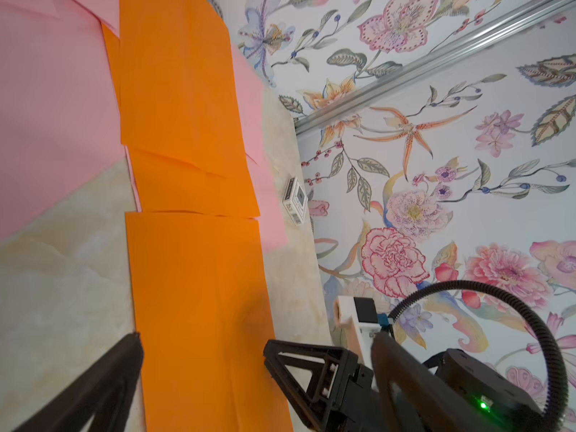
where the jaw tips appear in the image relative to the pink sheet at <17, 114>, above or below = below
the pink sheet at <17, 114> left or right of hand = left
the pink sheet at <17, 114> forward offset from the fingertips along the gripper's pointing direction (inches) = 4.4
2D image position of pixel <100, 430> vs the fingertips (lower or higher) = lower
